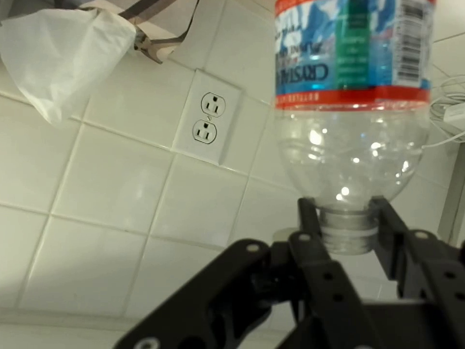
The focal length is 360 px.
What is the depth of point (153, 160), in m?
0.45
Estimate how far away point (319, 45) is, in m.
0.13
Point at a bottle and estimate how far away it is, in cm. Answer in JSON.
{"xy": [352, 44], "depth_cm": 12.8}
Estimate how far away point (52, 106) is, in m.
0.34
